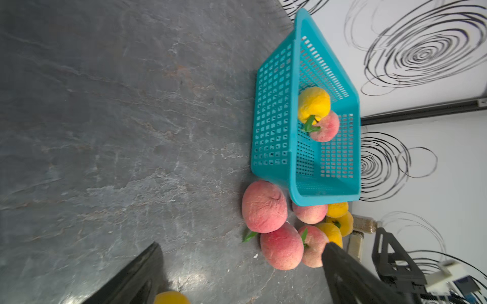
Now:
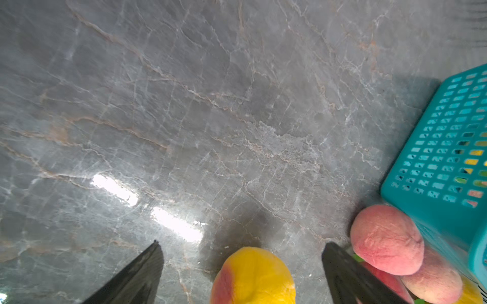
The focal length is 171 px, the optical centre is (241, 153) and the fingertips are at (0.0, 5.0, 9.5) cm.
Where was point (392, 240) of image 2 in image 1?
[262, 208]
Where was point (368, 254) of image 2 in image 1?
[255, 227]
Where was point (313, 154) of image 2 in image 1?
[172, 180]
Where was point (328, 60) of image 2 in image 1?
[140, 100]
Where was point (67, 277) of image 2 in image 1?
out of view
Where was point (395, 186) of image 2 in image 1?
[255, 164]
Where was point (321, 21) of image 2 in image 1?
[109, 71]
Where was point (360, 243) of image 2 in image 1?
[247, 222]
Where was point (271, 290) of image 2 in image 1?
out of view
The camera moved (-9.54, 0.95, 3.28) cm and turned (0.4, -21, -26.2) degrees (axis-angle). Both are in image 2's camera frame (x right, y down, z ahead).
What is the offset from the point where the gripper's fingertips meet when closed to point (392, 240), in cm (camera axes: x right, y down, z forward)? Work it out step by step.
Same point in image 1: (262, 208)
Lens distortion: small
Corrected for the turn = (262, 208) rotated by (-0.4, 21, 26.2) degrees = (298, 233)
Parallax in x = 298 − 392 = -94 px
Pixels from centre = 298 − 241 = 57 px
Depth = (focal length × move right − pixels from centre × move ahead) / parallax = (171 × (-9.54) − 57 × 3.28) / (-94) = (-1631.34 − 186.96) / (-94) = -1818.3 / (-94) = 19.3 cm
Right of the camera ≈ 17.1 cm
Down from the camera ≈ 9.2 cm
From the fingertips = (right, down, depth) − fingertips = (17.1, 9.2, 19.3) − (0.0, 5.0, 9.5) = (17.1, 4.2, 9.8) cm
Between the fingers? no
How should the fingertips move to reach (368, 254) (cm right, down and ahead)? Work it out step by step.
Same point in image 1: (255, 227)
Lens distortion: small
Corrected for the turn = (255, 227) rotated by (-0.4, 21, 26.2) degrees = (282, 246)
Parallax in x = 282 − 368 = -86 px
Pixels from centre = 282 − 241 = 41 px
Depth = (focal length × move right − pixels from centre × move ahead) / parallax = (171 × (-9.54) − 41 × 3.28) / (-86) = (-1631.34 − 134.48) / (-86) = -1765.82 / (-86) = 20.5 cm
Right of the camera ≈ 15.3 cm
Down from the camera ≈ 11.4 cm
From the fingertips = (right, down, depth) − fingertips = (15.3, 11.4, 20.5) − (0.0, 5.0, 9.5) = (15.3, 6.4, 11.0) cm
Between the fingers? no
